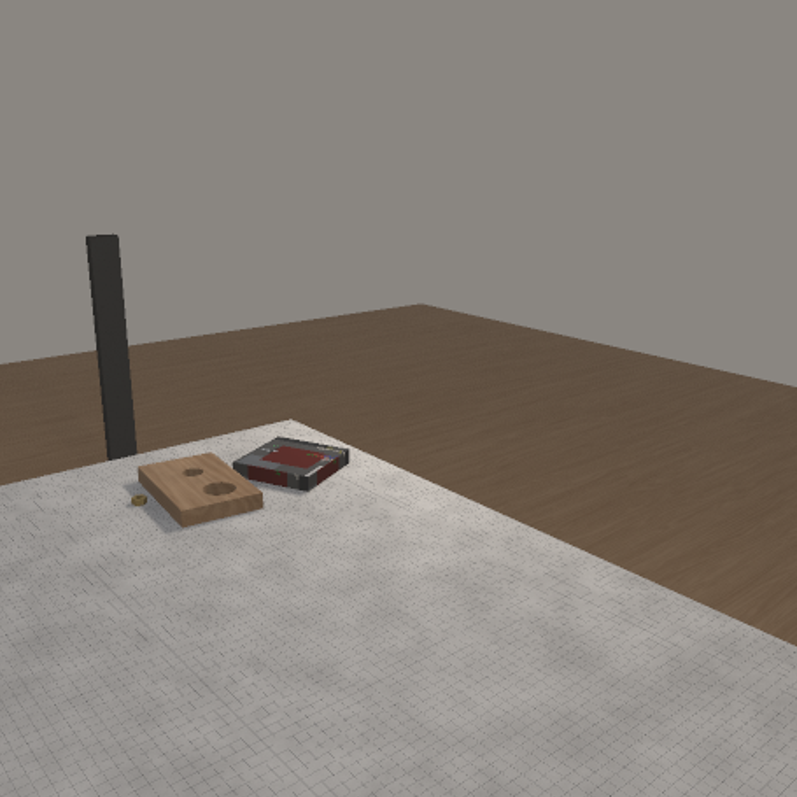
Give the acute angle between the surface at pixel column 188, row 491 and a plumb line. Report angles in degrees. 90
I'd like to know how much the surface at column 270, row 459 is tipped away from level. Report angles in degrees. 1
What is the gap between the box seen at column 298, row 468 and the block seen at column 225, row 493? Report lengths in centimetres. 1
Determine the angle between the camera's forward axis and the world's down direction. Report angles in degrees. 73
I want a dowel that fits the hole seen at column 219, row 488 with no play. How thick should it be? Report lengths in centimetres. 4
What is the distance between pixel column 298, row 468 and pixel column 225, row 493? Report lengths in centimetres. 10
